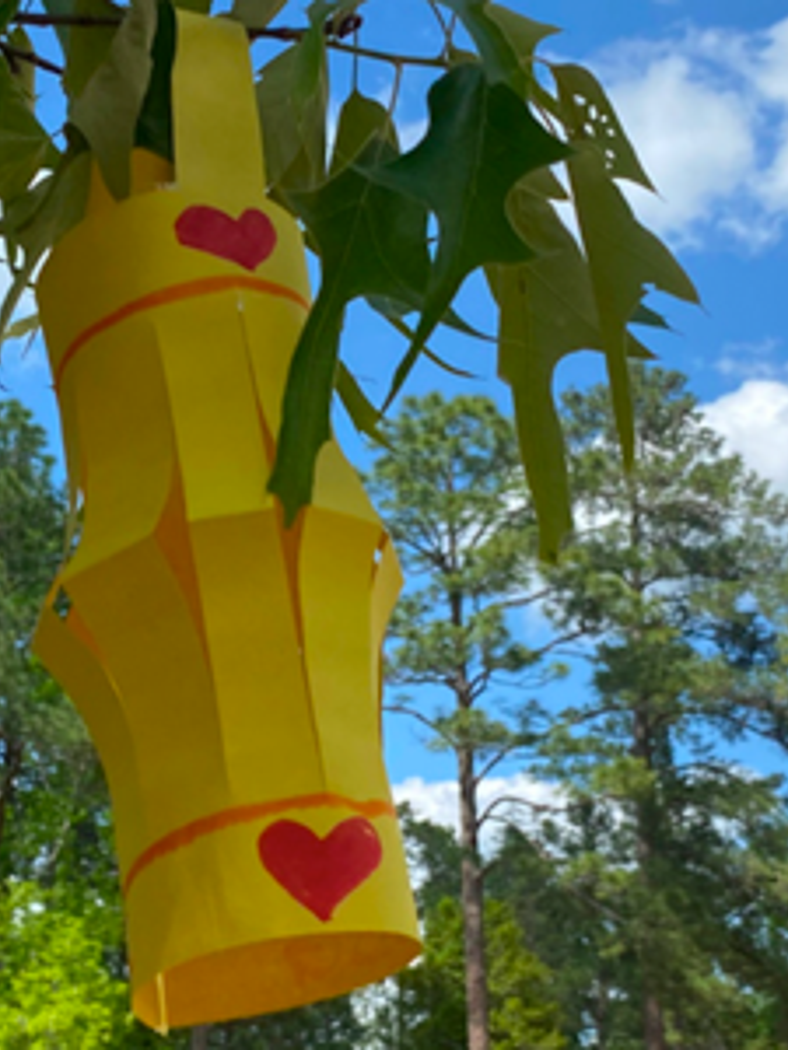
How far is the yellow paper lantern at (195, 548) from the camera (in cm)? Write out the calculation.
Edge pixels: (175, 50), (412, 951)
Real size ≈ 34.5 cm
Size in the image = √((412 - 175)² + (951 - 50)²) = 932 px
Focal length ≈ 1520 px
Distance = focal length × real size / size in the image = 1520 × 34.5 / 932 = 56.3 cm
